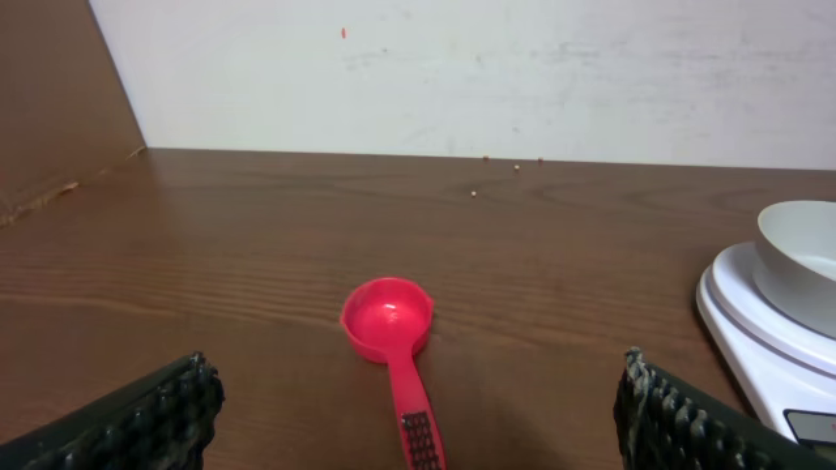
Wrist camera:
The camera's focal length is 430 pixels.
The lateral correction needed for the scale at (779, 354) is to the right.
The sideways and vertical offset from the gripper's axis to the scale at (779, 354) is 0.232 m right and 0.117 m down.
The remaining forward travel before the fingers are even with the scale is 0.140 m.
